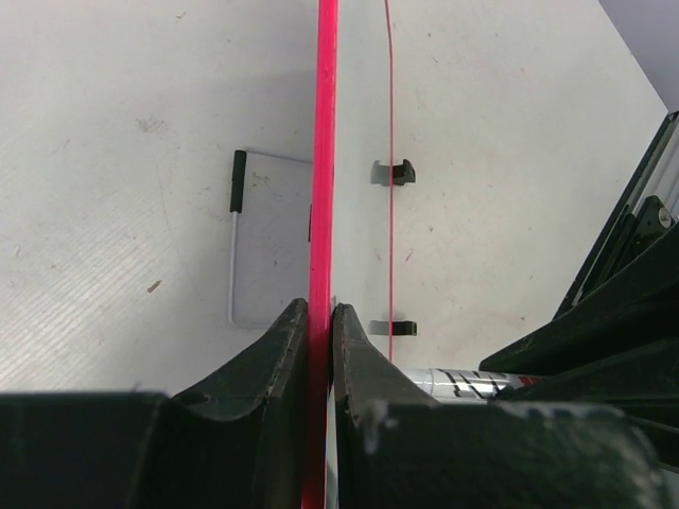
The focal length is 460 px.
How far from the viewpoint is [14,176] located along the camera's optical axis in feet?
1.062

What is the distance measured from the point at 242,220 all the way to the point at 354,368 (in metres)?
0.320

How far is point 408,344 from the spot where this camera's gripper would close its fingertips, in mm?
320

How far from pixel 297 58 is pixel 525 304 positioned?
36.4cm

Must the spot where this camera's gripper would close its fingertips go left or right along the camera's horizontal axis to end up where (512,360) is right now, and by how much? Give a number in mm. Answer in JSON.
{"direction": "right", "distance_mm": 68}

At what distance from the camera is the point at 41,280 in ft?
1.061

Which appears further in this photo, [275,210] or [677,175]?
[677,175]

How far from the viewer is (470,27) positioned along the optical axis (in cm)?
54.3

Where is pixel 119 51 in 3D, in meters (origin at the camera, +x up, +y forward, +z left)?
(0.162, 0.366, 0.176)

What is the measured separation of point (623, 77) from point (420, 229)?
17.64 inches

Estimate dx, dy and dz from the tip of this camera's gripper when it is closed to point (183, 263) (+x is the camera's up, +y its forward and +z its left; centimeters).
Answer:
(1.2, 21.8, 12.0)

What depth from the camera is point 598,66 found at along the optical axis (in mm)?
646

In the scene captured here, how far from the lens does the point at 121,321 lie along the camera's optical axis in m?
0.342

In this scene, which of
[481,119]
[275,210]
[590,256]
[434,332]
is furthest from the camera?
[590,256]

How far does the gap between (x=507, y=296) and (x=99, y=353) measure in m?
0.411

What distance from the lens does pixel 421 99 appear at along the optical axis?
49.7 centimetres

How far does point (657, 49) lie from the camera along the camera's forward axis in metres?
0.704

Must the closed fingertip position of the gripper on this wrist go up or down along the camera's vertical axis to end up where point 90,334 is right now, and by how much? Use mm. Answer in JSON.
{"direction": "down", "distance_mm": 40}

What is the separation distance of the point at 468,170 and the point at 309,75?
203 mm

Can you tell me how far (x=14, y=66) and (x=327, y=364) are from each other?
1.221ft

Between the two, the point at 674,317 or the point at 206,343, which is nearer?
the point at 674,317

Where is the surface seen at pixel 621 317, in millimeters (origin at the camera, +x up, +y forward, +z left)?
(-19, 139, -86)

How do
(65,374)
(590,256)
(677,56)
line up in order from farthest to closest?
1. (677,56)
2. (590,256)
3. (65,374)

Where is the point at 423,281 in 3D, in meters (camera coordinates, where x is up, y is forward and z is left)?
(-0.028, 0.469, -0.086)

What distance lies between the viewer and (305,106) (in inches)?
17.04

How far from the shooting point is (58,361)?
321 millimetres

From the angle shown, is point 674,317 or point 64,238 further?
point 64,238
